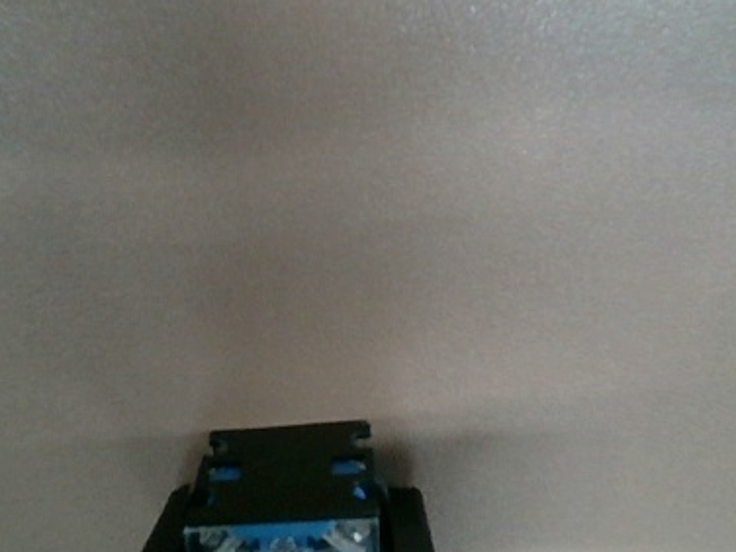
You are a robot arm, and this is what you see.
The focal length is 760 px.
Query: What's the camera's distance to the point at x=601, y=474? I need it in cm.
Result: about 15.6 cm
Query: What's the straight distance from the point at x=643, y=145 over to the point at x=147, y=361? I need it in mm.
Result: about 98 mm
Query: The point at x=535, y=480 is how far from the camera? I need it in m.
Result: about 0.156 m
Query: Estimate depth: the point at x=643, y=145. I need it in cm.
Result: about 13.1 cm
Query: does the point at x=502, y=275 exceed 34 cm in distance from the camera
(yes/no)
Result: no
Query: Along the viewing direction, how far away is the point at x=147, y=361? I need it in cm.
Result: about 14.2 cm
